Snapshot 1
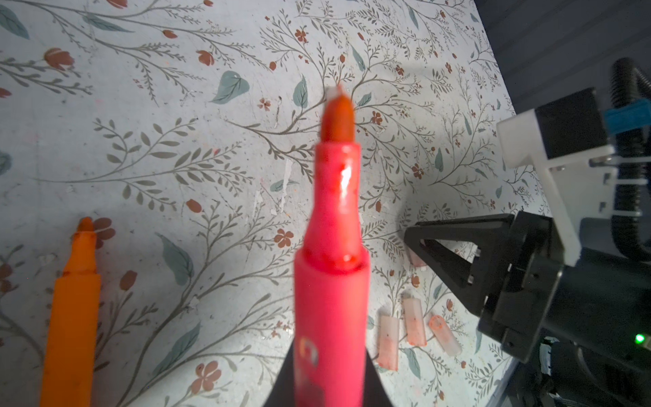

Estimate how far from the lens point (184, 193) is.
14.4 cm
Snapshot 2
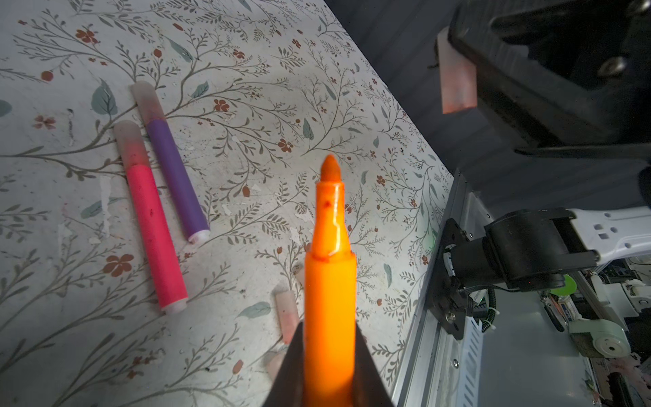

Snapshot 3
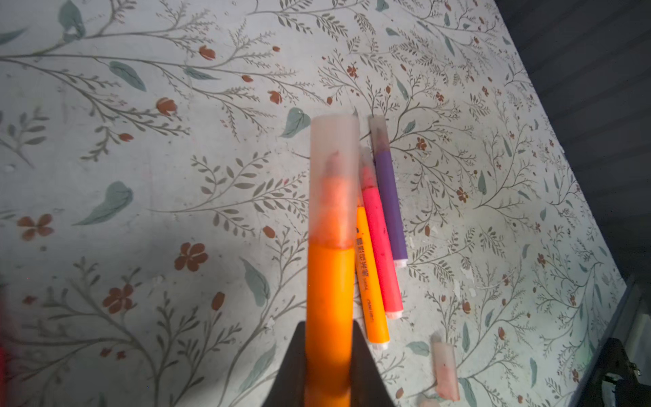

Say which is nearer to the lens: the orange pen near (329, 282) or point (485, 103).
the orange pen near (329, 282)
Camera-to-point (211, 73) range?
16.9 cm
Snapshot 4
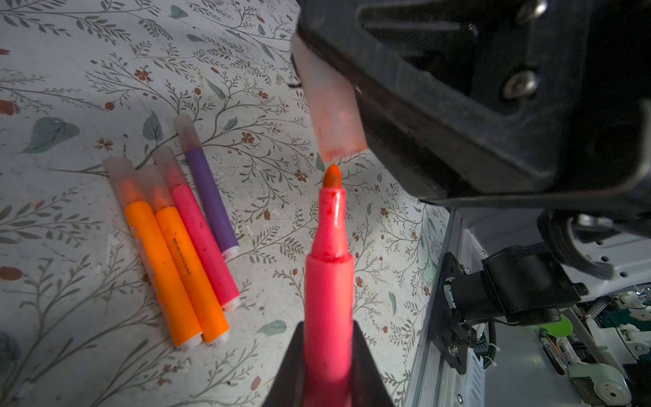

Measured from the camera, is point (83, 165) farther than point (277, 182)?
no
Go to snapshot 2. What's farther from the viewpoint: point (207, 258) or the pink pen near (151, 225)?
point (207, 258)
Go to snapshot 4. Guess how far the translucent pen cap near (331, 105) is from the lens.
6.8 cm
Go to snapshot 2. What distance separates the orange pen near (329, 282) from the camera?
6.1 cm
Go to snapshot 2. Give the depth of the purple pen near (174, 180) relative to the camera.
17.3 cm
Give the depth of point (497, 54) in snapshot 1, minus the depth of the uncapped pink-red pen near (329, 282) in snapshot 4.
45.7 cm
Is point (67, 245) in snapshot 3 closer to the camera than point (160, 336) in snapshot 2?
yes
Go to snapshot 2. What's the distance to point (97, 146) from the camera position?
16.2 cm
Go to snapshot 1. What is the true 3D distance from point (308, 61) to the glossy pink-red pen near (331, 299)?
22.5 cm
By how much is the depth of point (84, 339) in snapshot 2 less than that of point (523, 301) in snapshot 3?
14.5 cm
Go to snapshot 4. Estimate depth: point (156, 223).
16.2 cm
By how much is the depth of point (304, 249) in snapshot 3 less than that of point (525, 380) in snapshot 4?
25.0 cm
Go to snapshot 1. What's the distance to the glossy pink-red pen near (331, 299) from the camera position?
4.7 cm
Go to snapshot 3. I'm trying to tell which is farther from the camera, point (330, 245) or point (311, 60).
point (311, 60)
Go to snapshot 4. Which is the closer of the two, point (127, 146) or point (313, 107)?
point (313, 107)
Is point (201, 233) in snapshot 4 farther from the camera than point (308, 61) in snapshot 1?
no
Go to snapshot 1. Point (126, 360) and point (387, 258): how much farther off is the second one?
10.1 cm
